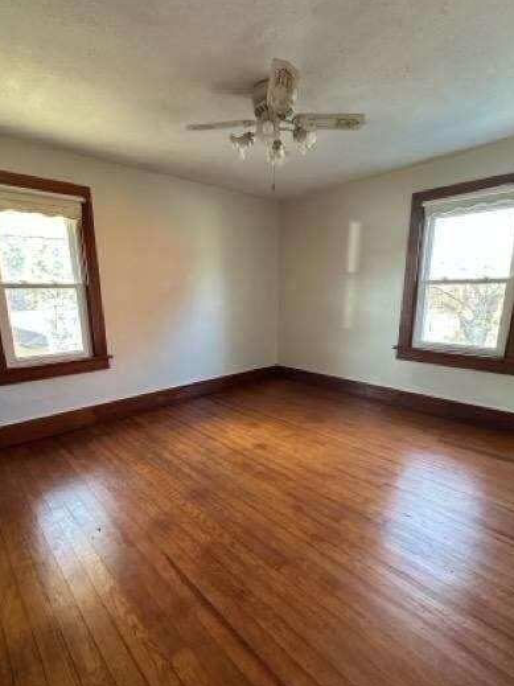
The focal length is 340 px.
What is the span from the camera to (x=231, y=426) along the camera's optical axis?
132 inches

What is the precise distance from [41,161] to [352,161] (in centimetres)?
284

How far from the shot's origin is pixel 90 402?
3.32 metres

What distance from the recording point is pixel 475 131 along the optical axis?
2.98m

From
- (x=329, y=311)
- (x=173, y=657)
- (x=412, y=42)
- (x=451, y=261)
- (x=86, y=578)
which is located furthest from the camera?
(x=329, y=311)

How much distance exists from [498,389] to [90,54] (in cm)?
395

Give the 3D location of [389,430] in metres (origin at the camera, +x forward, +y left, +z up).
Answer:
(3.26, -1.27, -0.86)

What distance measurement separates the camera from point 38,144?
9.67 feet

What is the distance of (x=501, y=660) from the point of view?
3.83 ft

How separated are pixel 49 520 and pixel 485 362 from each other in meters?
3.79

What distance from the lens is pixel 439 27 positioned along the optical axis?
1.80 metres

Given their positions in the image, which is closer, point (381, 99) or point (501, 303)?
point (381, 99)

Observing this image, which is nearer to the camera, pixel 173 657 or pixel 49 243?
pixel 173 657

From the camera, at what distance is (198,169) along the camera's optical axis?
3661 mm

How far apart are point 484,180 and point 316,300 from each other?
6.80 feet

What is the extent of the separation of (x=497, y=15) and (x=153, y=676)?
3.09 meters

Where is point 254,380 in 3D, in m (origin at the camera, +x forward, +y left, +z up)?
(4.98, 0.05, -0.58)

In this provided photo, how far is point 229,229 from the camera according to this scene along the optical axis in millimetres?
4457

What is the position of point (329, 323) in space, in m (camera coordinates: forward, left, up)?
(4.56, -0.95, 0.23)

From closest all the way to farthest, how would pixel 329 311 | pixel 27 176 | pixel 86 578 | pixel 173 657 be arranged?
pixel 173 657 → pixel 86 578 → pixel 27 176 → pixel 329 311

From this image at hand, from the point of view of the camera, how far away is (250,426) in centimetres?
335

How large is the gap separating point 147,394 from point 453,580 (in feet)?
10.3

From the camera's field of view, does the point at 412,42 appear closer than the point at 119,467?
Yes
